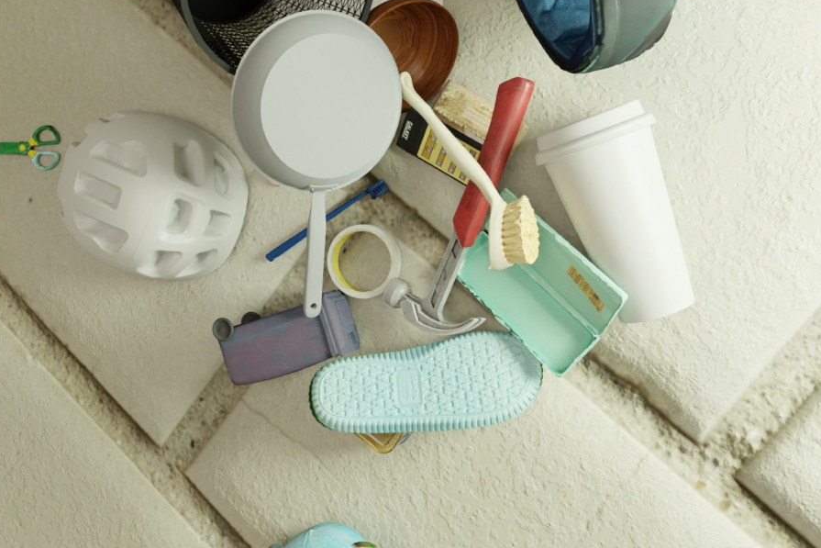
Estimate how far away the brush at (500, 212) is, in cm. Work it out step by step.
Edges: (408, 72), (507, 268)
True size parallel to the image plane ~ 24.3 cm
Apparent size = sqrt((507 - 408)**2 + (268 - 72)**2) = 220 px
Focal length ~ 840 px
Depth = focal length * true size / apparent size = 840 * 24.3 / 220 = 92.8 cm
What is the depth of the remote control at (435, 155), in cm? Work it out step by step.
Edges: (403, 113), (478, 155)
True size parallel to the image plane ~ 10.4 cm
Apparent size = sqrt((478 - 403)**2 + (155 - 113)**2) = 86 px
Depth = focal length * true size / apparent size = 840 * 10.4 / 86 = 101.6 cm
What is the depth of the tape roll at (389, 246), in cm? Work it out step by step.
Edges: (326, 261), (401, 261)
True size parallel to the image plane ~ 9.6 cm
Apparent size = 401 - 326 = 75 px
Depth = focal length * true size / apparent size = 840 * 9.6 / 75 = 107.5 cm
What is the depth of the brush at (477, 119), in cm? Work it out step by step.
Edges: (439, 94), (521, 143)
True size parallel to the image plane ~ 11.4 cm
Apparent size = sqrt((521 - 439)**2 + (143 - 94)**2) = 96 px
Depth = focal length * true size / apparent size = 840 * 11.4 / 96 = 99.8 cm
